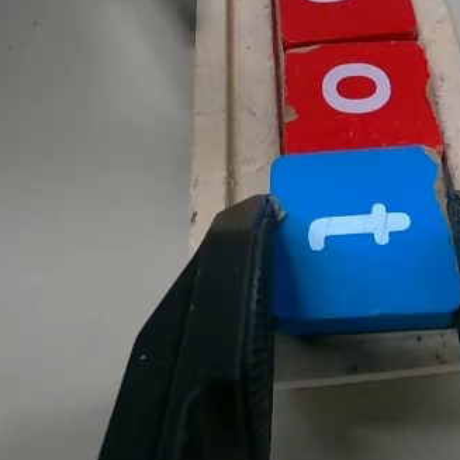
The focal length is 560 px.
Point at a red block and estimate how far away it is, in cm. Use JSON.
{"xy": [355, 94], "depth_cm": 11.3}
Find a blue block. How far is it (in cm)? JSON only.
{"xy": [363, 245], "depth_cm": 9.0}
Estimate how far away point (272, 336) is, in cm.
7.9
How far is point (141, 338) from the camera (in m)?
0.064
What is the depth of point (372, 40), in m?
0.121
